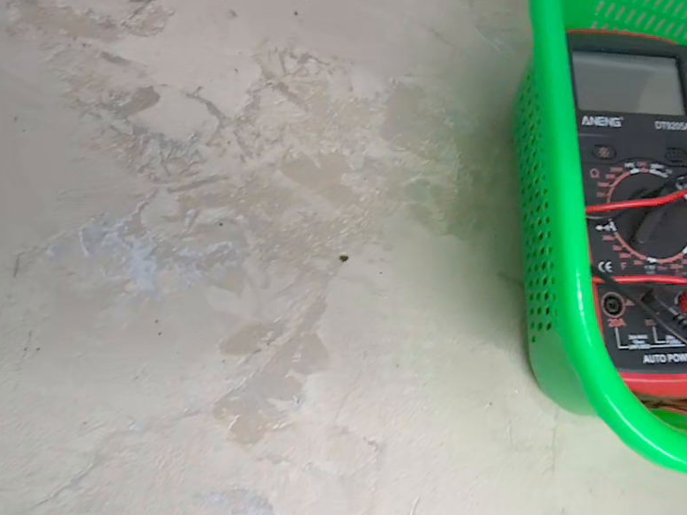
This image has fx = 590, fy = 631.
In this picture, how far from the camera is pixel x=283, y=373?
[1] 15.8 centimetres
[2] 28.3 centimetres
[2]
Along the viewing direction, how far away is pixel x=165, y=183?
[1] 88.3 centimetres
[2] 51.7 centimetres
[3] 30.3 centimetres
[4] 17.8 centimetres
[3]
Give me the range from the camera to pixel x=469, y=349.
[1] 59.7 centimetres
[2] 116.6 centimetres
[3] 227.7 centimetres
[4] 30.6 centimetres
[4]
how far pixel x=601, y=4 from pixel x=165, y=183
[1] 24.6 centimetres
[2] 51.2 centimetres
[3] 221.4 centimetres
[4] 106.5 centimetres
[1]
Measure the straight-line distance from pixel x=442, y=317 to pixel x=283, y=373.
[1] 8.6 centimetres
[2] 6.0 centimetres
[3] 12.3 centimetres
[1]
